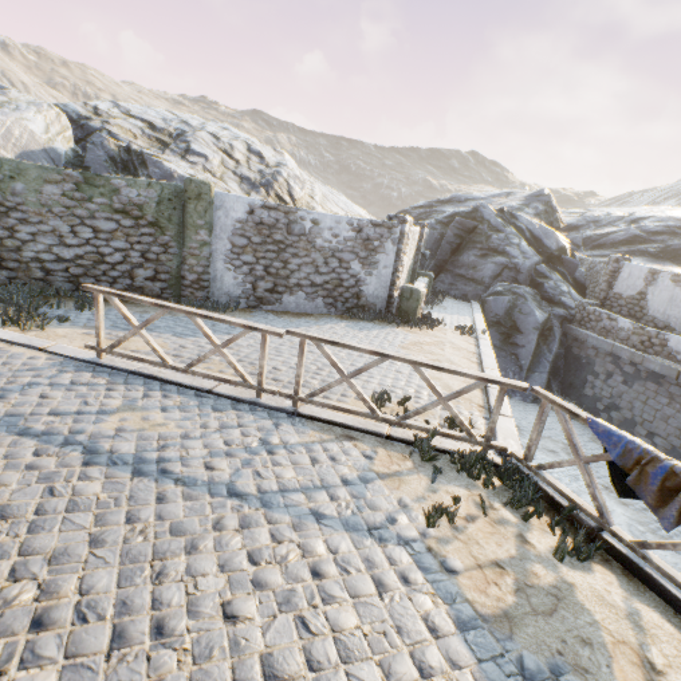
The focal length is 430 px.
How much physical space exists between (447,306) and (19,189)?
14.8 meters

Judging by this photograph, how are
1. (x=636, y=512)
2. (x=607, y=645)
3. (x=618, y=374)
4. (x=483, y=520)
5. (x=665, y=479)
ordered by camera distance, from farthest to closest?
(x=618, y=374), (x=636, y=512), (x=483, y=520), (x=665, y=479), (x=607, y=645)

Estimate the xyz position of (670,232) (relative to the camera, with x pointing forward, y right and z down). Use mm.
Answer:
(26286, 20298, -6542)

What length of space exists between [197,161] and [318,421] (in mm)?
14919

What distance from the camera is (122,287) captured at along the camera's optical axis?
11.4 meters

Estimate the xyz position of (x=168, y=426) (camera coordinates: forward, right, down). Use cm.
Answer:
(563, -225, 115)

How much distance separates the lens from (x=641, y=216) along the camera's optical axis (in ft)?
92.3

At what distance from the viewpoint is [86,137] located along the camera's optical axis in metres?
16.6

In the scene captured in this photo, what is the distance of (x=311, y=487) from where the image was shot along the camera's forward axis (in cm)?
479

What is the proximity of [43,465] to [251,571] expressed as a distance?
8.64 feet

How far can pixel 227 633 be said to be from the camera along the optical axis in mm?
2960

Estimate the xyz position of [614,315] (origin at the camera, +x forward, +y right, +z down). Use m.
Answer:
(17.10, 11.08, -0.96)

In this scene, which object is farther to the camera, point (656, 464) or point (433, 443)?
point (433, 443)

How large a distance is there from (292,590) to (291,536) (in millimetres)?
622

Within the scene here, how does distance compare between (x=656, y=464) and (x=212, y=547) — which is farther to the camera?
(x=656, y=464)

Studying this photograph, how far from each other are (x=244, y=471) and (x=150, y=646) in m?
2.19

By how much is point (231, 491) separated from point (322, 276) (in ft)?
30.7

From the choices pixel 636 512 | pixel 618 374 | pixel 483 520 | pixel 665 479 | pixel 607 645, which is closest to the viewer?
pixel 607 645

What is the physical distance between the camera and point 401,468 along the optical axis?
17.9ft

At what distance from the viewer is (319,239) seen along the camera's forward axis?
42.0 feet

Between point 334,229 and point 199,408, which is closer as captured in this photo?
point 199,408

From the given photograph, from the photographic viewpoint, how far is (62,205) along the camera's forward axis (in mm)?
10524

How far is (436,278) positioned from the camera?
23359mm
